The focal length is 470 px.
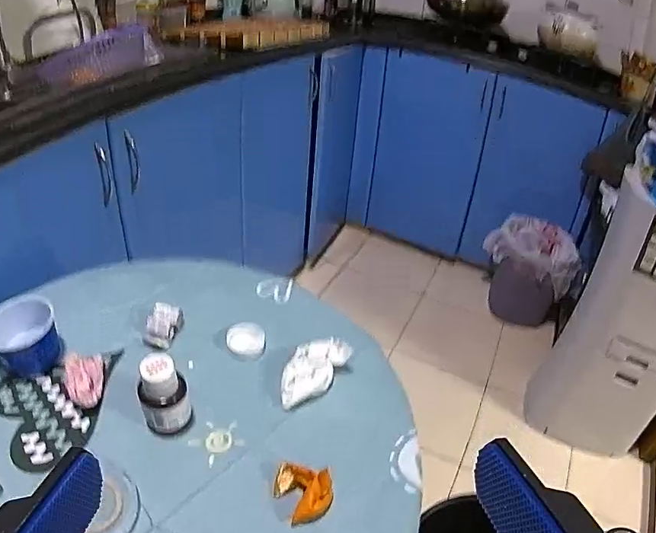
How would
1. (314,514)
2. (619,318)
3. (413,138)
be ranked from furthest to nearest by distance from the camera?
(413,138)
(619,318)
(314,514)

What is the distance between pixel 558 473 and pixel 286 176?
1102 millimetres

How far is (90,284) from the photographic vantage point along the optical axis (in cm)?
56.0

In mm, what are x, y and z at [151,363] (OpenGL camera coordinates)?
(-148, -80, -368)

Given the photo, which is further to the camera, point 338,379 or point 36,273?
point 36,273

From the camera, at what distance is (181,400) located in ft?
1.23

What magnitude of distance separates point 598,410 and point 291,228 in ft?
3.39

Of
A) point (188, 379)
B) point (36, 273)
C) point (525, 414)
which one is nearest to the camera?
point (188, 379)

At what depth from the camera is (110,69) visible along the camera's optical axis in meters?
0.81

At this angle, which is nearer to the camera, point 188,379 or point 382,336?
point 188,379

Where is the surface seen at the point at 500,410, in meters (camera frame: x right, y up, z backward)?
(0.488, -0.391, -1.204)

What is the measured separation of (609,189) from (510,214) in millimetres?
443

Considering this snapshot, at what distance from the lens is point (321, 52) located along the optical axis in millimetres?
1239

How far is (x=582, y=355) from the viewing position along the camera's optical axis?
1.00 meters

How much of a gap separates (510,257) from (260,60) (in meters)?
0.95

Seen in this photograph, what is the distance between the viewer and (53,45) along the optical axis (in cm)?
91.1

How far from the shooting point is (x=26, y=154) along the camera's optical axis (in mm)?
540

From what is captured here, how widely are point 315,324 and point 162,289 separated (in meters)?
0.20

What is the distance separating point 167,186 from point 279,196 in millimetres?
481

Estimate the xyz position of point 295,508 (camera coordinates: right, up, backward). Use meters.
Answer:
(-0.024, -0.194, -0.341)

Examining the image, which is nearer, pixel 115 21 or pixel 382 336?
pixel 115 21

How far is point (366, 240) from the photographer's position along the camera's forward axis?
185.9cm

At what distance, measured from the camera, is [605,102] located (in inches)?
48.42
